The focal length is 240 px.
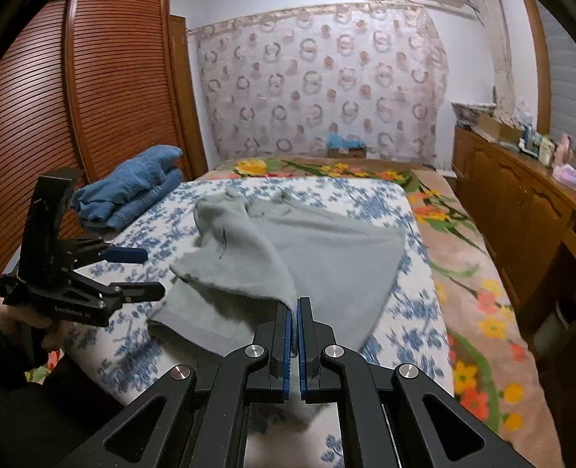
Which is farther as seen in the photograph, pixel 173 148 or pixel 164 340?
pixel 173 148

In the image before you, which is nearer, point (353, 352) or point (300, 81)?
point (353, 352)

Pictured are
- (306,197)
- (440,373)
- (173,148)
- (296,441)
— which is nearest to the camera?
(296,441)

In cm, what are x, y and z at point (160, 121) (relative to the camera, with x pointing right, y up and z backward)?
(-70.6, 63.2, -109.4)

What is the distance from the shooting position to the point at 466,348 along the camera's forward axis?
14.24 inches

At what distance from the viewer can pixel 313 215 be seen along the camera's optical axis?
0.344 metres

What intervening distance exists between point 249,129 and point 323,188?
6.418 ft

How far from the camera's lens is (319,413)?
13.4 cm

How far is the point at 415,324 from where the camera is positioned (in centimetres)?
18.2

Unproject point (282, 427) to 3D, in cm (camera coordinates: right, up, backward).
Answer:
(-0.5, -13.3, -12.7)

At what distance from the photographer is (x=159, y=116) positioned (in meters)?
1.085

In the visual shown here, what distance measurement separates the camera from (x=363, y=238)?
287 millimetres

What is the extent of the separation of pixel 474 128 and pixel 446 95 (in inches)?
16.23

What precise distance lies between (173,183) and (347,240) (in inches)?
16.50

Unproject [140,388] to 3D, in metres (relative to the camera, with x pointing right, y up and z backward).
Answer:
(-0.130, -0.132, -0.149)

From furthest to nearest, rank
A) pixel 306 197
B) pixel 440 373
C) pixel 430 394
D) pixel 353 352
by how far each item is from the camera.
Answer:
pixel 306 197 > pixel 440 373 > pixel 353 352 > pixel 430 394

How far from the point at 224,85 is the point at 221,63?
242 mm

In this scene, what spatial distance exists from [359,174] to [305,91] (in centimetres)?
110.3

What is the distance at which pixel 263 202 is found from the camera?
0.387 meters

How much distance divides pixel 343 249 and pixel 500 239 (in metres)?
1.385

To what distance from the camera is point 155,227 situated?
390mm

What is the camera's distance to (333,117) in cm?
185.8

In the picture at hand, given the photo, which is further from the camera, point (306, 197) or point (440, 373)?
point (306, 197)
